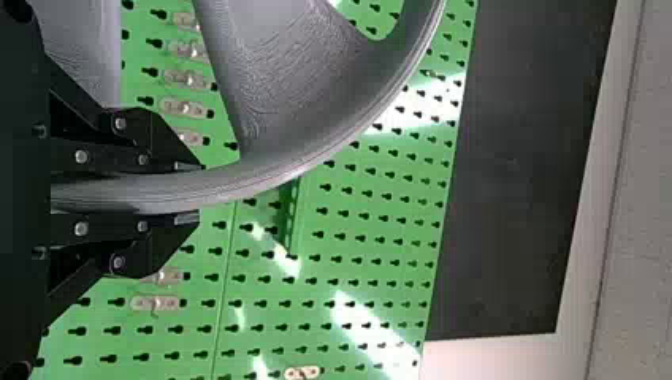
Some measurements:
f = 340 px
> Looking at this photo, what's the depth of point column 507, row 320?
106.4 centimeters
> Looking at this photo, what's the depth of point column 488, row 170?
97.9 centimeters
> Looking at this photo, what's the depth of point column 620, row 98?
124.2 centimeters
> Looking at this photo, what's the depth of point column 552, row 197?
108.8 centimeters
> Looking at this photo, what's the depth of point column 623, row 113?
125.5 centimeters
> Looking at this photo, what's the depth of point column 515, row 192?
102.8 centimeters
